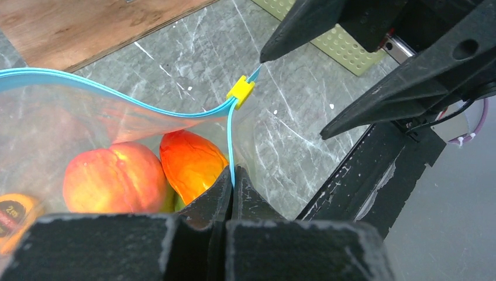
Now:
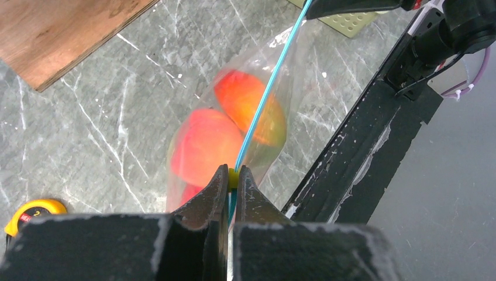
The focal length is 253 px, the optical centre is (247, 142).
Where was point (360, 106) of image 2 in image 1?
[366, 140]
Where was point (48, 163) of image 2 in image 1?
[35, 156]
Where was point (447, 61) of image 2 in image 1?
[450, 107]
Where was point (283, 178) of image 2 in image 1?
[284, 204]
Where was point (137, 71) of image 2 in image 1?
[148, 78]
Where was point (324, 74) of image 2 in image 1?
[331, 105]
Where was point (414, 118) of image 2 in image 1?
[419, 159]
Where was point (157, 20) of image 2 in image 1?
[176, 35]
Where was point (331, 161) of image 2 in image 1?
[334, 192]
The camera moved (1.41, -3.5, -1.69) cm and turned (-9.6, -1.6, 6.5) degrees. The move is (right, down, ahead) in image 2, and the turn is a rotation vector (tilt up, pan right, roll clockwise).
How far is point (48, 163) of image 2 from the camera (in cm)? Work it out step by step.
Match in image 1: (35, 156)
Lens distortion: small
With the camera's turn undone = (35, 156) rotated by (9.6, 1.6, -6.5) degrees = (48, 137)
Shift in y = 137 - 163 = -26 px
Pixels from centre = 137 - 142 = -5 px
Depth = (focal length * move down - pixels from centre * move ahead) / shift = (253 * (-3.5) - (-5) * (-1.69)) / (-26) = (-885.5 - 8.45) / (-26) = -893.95 / (-26) = 34.4 cm
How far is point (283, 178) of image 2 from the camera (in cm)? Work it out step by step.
Match in image 1: (284, 204)
Lens distortion: small
With the camera's turn undone = (284, 204) rotated by (9.6, 1.6, -6.5) degrees = (295, 156)
Shift in y = 156 - 178 = -22 px
Pixels from centre = 156 - 142 = 14 px
Depth = (focal length * move down - pixels from centre * move ahead) / shift = (253 * (-3.5) - 14 * (-1.69)) / (-22) = (-885.5 - (-23.66)) / (-22) = -861.84 / (-22) = 39.2 cm
